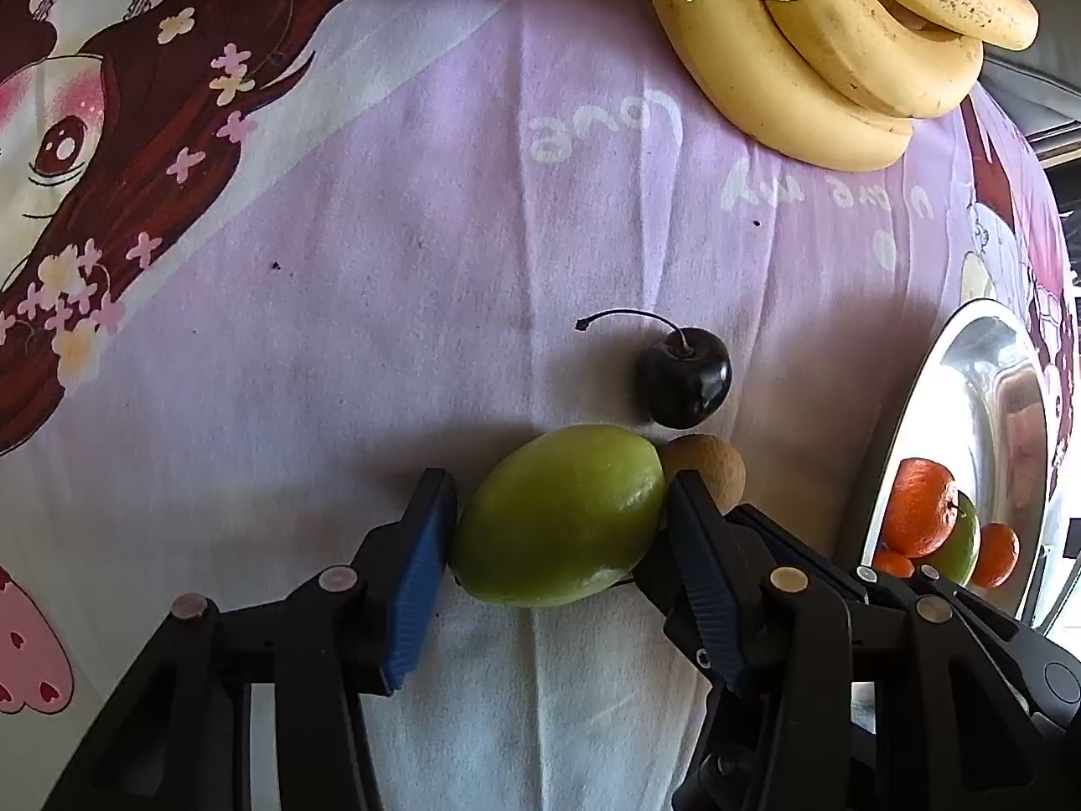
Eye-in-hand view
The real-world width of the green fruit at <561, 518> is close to 4 cm.
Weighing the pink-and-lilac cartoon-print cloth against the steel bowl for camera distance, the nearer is the pink-and-lilac cartoon-print cloth.
